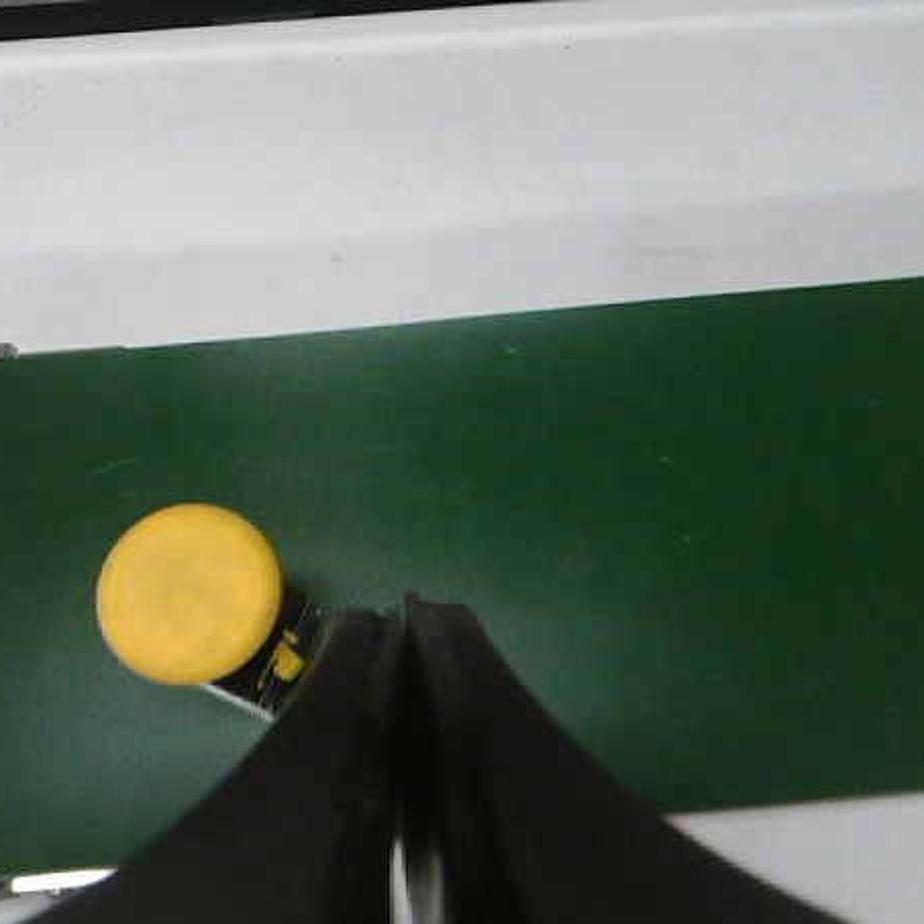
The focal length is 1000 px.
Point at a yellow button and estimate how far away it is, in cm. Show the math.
Pixel: (188, 590)
Endpoints: (98, 593), (282, 593)
Size in pixels = 282 - 98 = 184 px
Physical size ≈ 4.2 cm
Depth = focal length × physical size / size in pixels = 1000 × 4.2 / 184 = 22.8 cm
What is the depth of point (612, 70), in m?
0.418
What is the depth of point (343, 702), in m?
0.094
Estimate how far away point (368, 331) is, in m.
0.305
